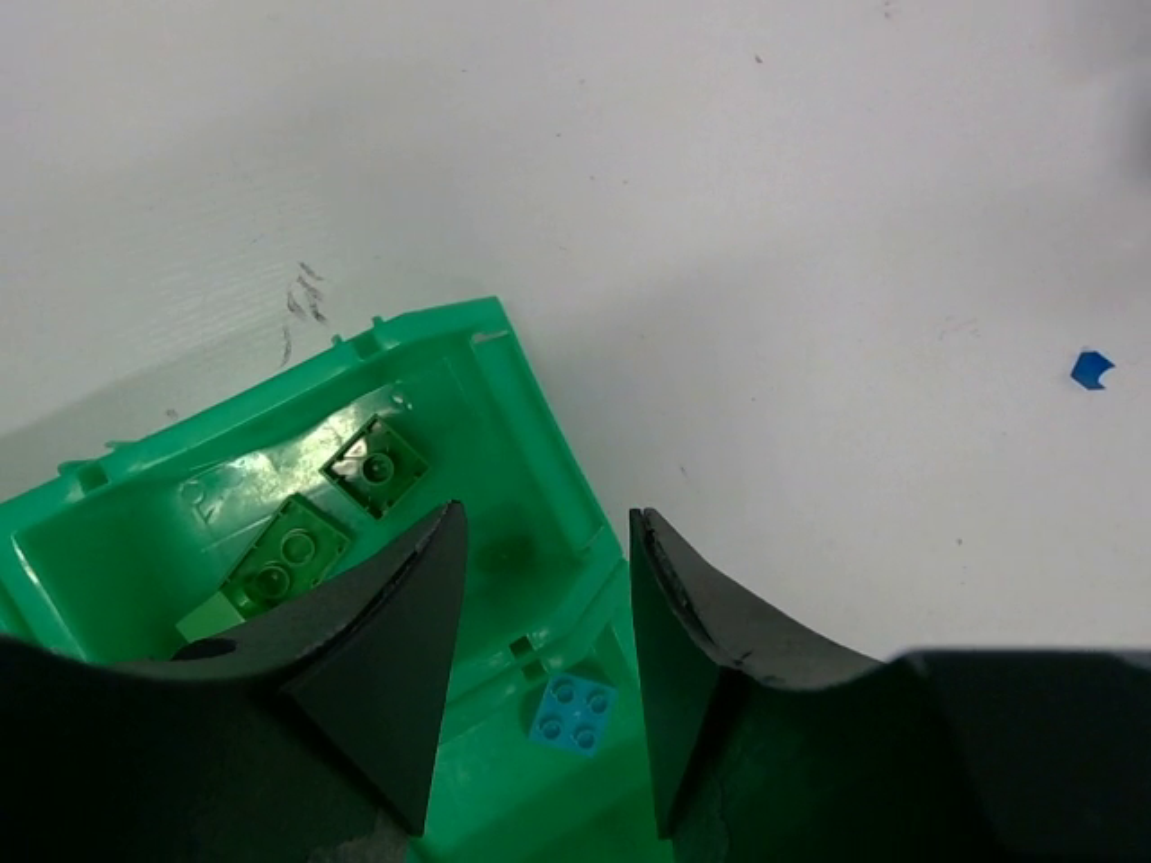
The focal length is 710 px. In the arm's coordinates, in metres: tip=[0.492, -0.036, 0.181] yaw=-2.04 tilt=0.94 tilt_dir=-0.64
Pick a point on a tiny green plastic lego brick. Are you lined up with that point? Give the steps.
Tiny green plastic lego brick: at (378, 466)
Going straight down, the gripper lands at: (478, 488)
Gap right in the image ≈ -0.042 m
Gap up in the image ≈ 0.009 m
Image right, in the arm's axes = (cos(yaw), sin(yaw)) = (cos(-2.04), sin(-2.04)) = (-0.452, -0.892)
Image up, in the arm's axes = (-sin(yaw), cos(yaw)) = (0.892, -0.452)
Move = gap right × image right + gap up × image up = -0.042 × (-0.452, -0.892) + 0.009 × (0.892, -0.452) = (0.027, 0.033) m
Target = tip + move = (0.492, -0.036) + (0.027, 0.033) = (0.519, -0.003) m
Length of the move = √(0.027² + 0.033²) = 0.043 m
Lined up (within 0.02 m)? 0.043 ≥ 0.02, so no
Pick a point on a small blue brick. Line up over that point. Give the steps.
Small blue brick: at (572, 711)
Going straight down, the gripper lands at: (478, 488)
Gap right in the image ≈ 0.040 m
Gap up in the image ≈ -0.095 m
Image right, in the arm's axes = (cos(yaw), sin(yaw)) = (cos(-2.04), sin(-2.04)) = (-0.452, -0.892)
Image up, in the arm's axes = (-sin(yaw), cos(yaw)) = (0.892, -0.452)
Move = gap right × image right + gap up × image up = 0.040 × (-0.452, -0.892) + (-0.095) × (0.892, -0.452) = (-0.103, 0.007) m
Target = tip + move = (0.492, -0.036) + (-0.103, 0.007) = (0.389, -0.029) m
Length of the move = √((-0.103)² + 0.007²) = 0.103 m
Lined up before the move (within 0.02 m)? 0.103 ≥ 0.02, so no
